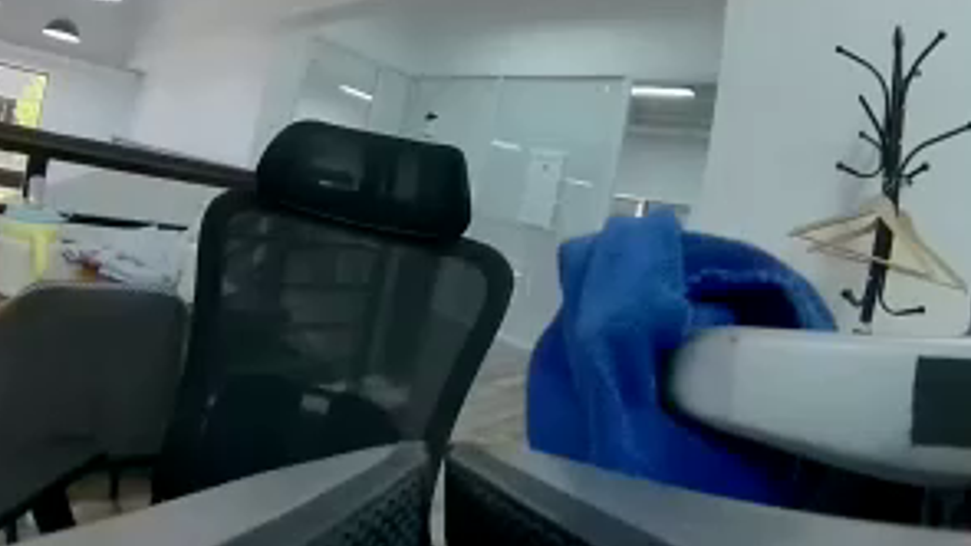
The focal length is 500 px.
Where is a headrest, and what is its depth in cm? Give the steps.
Pixel: (360, 179)
Endpoints: (262, 160), (469, 199)
Size in the image = √((469 − 262)² + (199 − 160)²) = 211 px
Actual size ≈ 34.6 cm
Distance from the camera = focal length × actual size ÷ size in the image = 500 × 34.6 ÷ 211 = 82.0 cm
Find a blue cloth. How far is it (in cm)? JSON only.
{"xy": [646, 284], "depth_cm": 12.3}
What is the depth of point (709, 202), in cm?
153.7
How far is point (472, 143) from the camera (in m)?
4.71
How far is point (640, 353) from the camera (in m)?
0.12
